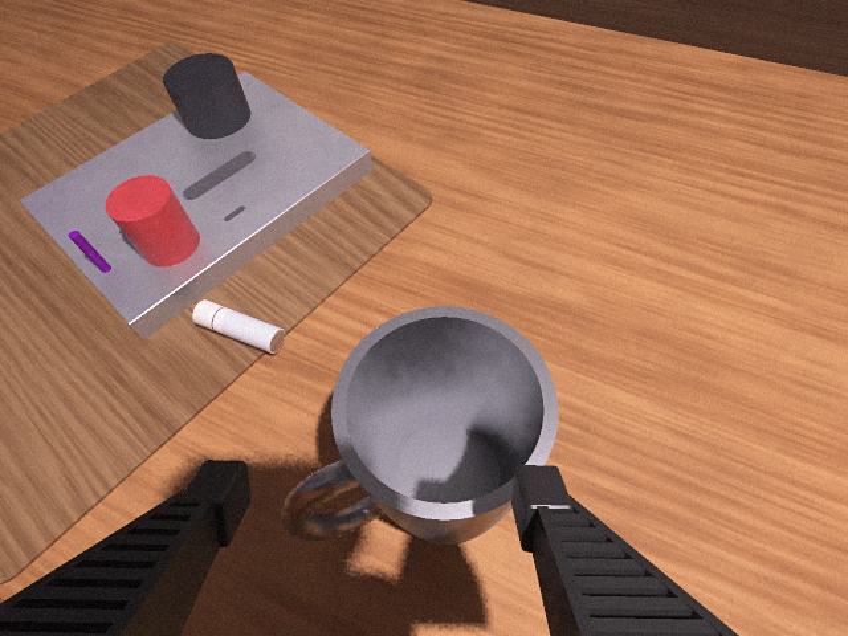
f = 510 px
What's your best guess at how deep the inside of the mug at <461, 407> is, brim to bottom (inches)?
3.5 inches

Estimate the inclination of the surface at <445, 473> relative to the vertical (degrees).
90 deg

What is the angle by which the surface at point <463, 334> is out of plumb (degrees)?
1 deg

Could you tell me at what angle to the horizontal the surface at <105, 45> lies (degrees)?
0 deg

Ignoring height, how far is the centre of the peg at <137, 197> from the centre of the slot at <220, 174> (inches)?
2.3 inches

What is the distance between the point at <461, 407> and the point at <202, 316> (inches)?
5.9 inches

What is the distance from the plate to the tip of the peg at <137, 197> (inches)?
1.5 inches

